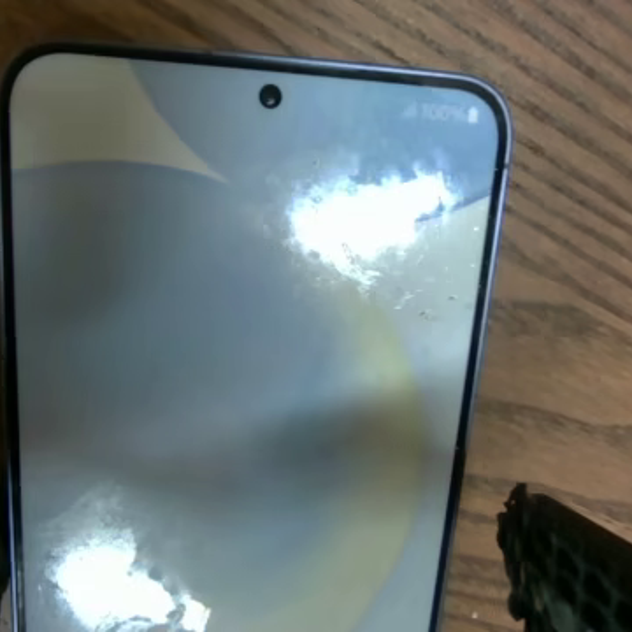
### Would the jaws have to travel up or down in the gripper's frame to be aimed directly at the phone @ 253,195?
up

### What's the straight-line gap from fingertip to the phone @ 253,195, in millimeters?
53

